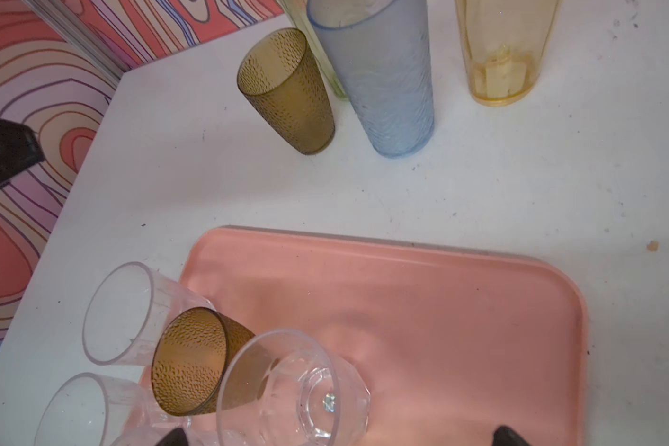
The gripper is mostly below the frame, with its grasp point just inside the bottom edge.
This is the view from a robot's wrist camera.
Question: Tell me the horizontal and vertical moves to align the end effector with the dimpled olive-brown tumbler located at (x=288, y=111).
(a) right: 4.0 cm / down: 7.2 cm
(b) left: 4.0 cm / down: 7.2 cm
(c) right: 4.0 cm / up: 7.2 cm
(d) left: 4.0 cm / up: 7.2 cm
Answer: (d)

Question: Give the lateral move that would center the gripper on the tall blue-grey tumbler located at (x=376, y=50).
(a) left: 3.1 cm
(b) right: 3.1 cm
Answer: (b)

Question: What's the approach distance from the fingertips to the pink tray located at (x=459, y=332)?
(a) 6.1 cm
(b) 13.2 cm
Answer: (b)

Question: Looking at the gripper, is the amber tumbler located at (x=203, y=338) off to its left or its right?
(a) left
(b) right
Answer: (a)

Question: How far to the left or right of where the gripper is pointing is the pink tray?
(a) left: 9.8 cm
(b) right: 9.8 cm
Answer: (b)

Question: From the camera, how far is the dimpled olive-brown tumbler located at (x=288, y=111)?
(a) 8.2 cm
(b) 15.8 cm
(c) 30.4 cm
(d) 58.7 cm
Answer: (c)

